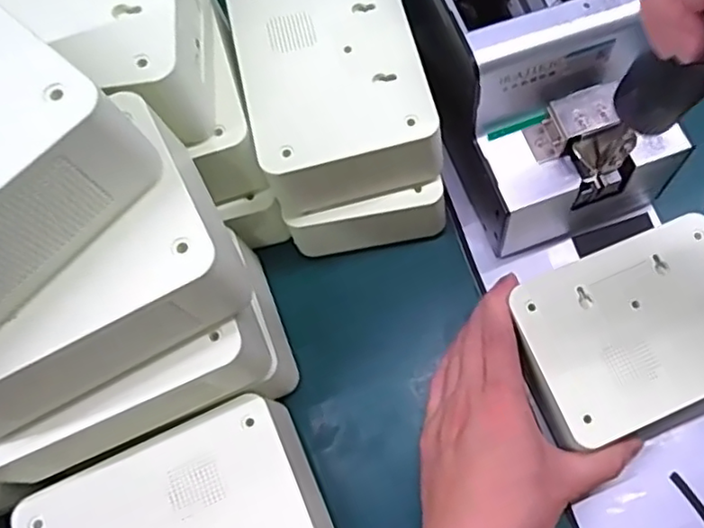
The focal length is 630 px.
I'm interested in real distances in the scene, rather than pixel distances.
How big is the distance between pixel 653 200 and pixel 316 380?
267mm

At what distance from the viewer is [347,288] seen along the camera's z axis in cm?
44.0

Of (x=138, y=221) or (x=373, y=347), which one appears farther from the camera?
(x=373, y=347)

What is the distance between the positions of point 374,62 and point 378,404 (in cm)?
21.6

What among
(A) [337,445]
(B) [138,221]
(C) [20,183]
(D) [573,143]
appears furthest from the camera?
(A) [337,445]

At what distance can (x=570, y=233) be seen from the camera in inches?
16.64

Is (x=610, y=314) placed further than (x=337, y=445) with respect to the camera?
No

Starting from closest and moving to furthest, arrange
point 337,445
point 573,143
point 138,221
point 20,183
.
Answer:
point 20,183, point 138,221, point 573,143, point 337,445

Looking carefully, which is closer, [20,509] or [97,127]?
[97,127]

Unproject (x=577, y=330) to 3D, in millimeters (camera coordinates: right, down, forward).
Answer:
(134, 39, 354)

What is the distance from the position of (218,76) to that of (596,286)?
25.2 cm

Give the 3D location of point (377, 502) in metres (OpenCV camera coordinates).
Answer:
(0.019, 0.147, 0.395)

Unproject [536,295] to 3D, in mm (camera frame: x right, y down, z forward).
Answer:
(113, 19, 366)

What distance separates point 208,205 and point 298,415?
6.00 inches

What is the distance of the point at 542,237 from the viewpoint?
425 millimetres

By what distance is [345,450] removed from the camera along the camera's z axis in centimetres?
40.7

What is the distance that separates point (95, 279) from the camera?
278 mm

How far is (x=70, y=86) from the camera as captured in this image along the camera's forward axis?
0.797ft

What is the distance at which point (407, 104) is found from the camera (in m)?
0.351

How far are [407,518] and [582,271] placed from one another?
186 millimetres

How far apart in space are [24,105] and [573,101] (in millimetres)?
265

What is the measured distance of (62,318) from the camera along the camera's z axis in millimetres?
277

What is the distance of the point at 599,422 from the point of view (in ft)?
1.103
